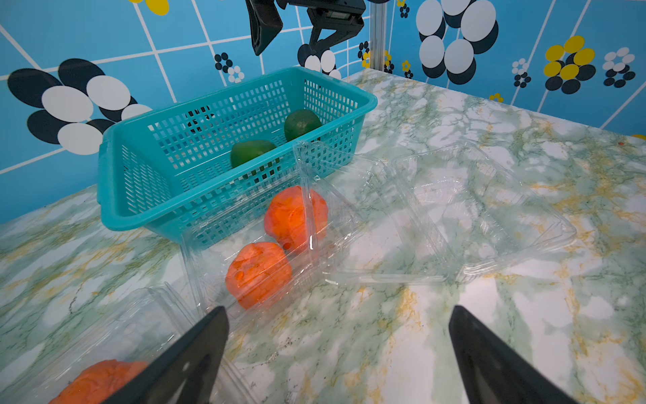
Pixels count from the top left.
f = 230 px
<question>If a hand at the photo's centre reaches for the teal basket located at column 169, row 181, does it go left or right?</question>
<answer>left</answer>
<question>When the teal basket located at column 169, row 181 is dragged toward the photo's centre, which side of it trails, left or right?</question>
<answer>left</answer>
